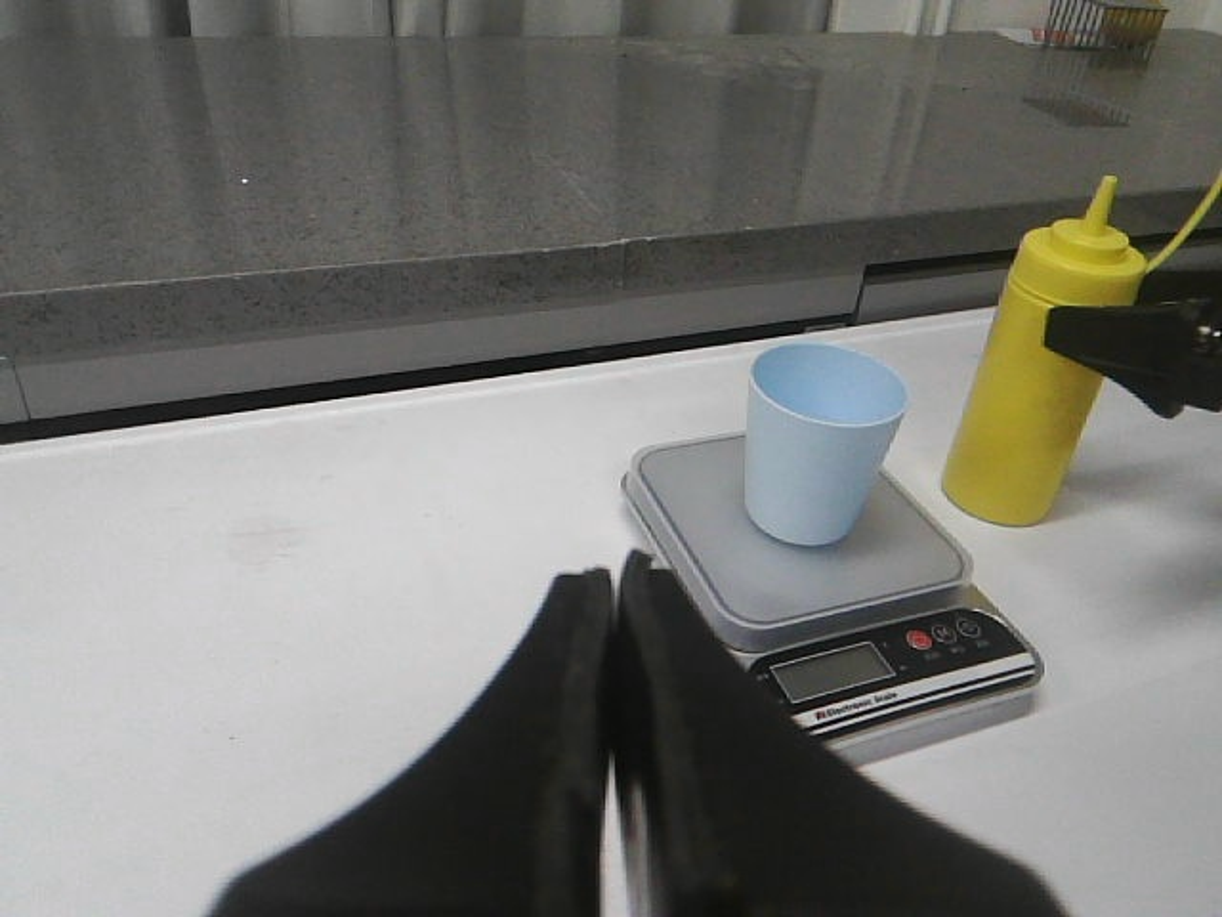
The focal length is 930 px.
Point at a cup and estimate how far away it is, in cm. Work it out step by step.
Position in the image: (825, 472)
Edge pixels: (816, 546), (831, 344)
Size in pixels = sqrt((831 - 816)^2 + (546 - 344)^2) = 203 px
Actual size: about 10.2 cm
Depth = focal length * actual size / size in pixels = 930 * 10.2 / 203 = 46.7 cm
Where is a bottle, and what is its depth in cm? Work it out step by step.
Position in the image: (1033, 396)
Edge pixels: (981, 516), (1114, 178)
Size in pixels = sqrt((1114 - 981)^2 + (516 - 178)^2) = 363 px
Actual size: about 19.8 cm
Depth = focal length * actual size / size in pixels = 930 * 19.8 / 363 = 50.7 cm
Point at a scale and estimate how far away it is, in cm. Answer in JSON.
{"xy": [867, 631], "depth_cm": 45.0}
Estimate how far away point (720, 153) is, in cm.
80.6
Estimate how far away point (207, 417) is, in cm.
59.9
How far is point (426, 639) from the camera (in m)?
0.454
